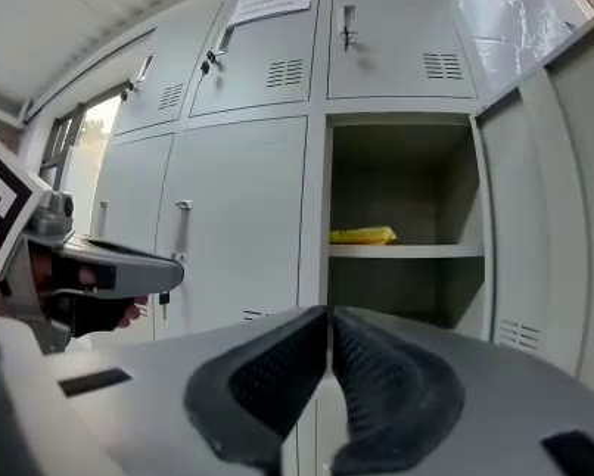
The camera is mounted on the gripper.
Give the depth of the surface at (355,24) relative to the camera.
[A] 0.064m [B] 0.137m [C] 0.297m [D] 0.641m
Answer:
C
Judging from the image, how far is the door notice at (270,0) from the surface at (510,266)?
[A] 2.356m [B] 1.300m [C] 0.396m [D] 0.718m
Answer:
D
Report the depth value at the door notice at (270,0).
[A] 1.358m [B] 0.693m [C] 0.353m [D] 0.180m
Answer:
C
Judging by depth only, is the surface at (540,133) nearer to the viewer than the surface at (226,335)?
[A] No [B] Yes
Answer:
A
